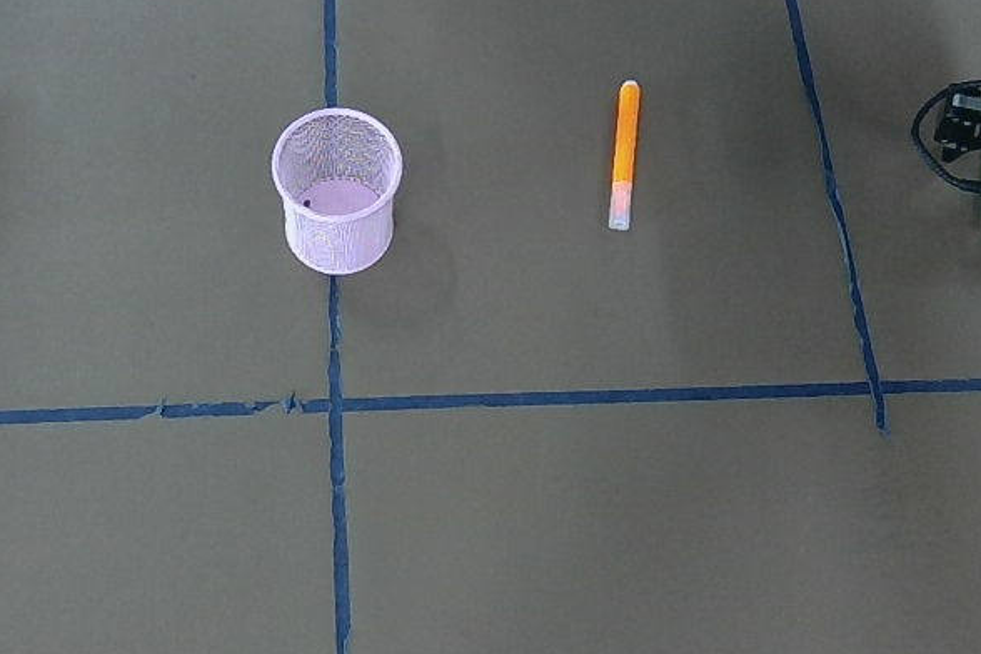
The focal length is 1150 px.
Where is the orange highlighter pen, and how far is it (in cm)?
(626, 155), 92.1 cm
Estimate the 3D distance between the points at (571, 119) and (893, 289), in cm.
28.4
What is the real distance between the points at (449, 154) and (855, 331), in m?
0.341
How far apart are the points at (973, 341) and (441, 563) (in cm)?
44.3
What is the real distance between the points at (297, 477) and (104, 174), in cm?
28.8
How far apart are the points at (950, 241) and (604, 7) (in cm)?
34.0
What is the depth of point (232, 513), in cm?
80.3
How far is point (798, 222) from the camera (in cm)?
91.5
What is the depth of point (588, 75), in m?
0.962
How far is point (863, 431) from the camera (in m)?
0.846
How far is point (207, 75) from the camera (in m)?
0.943
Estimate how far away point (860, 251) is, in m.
0.907
